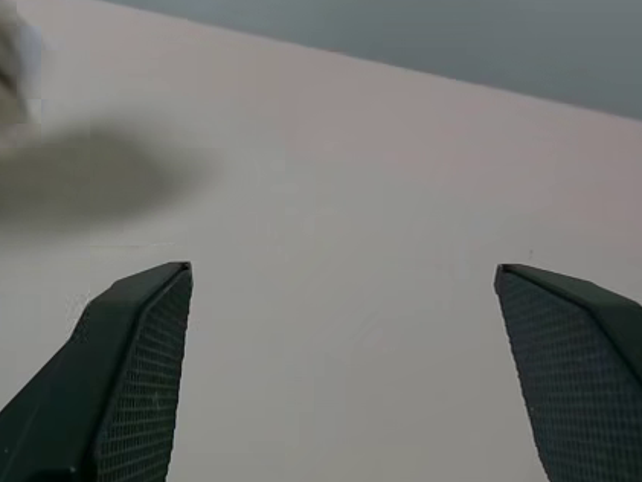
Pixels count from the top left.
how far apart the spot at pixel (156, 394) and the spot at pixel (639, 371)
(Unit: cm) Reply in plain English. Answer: Between the spot at pixel (156, 394) and the spot at pixel (639, 371), the distance is 5.8cm.
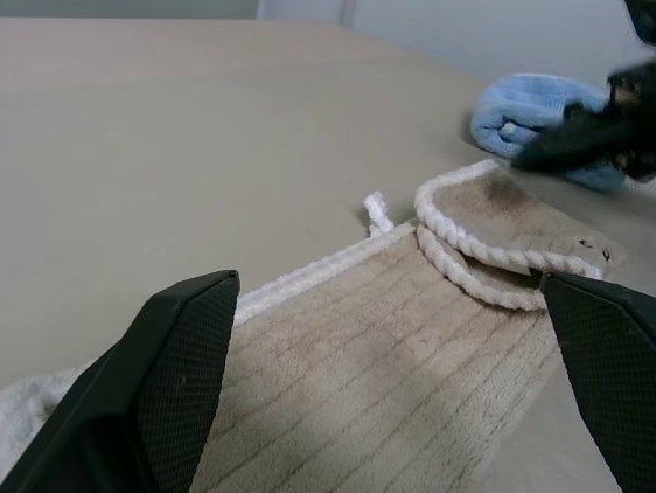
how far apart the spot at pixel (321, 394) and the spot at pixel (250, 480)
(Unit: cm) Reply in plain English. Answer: Between the spot at pixel (321, 394) and the spot at pixel (250, 480), the distance is 4.1cm.
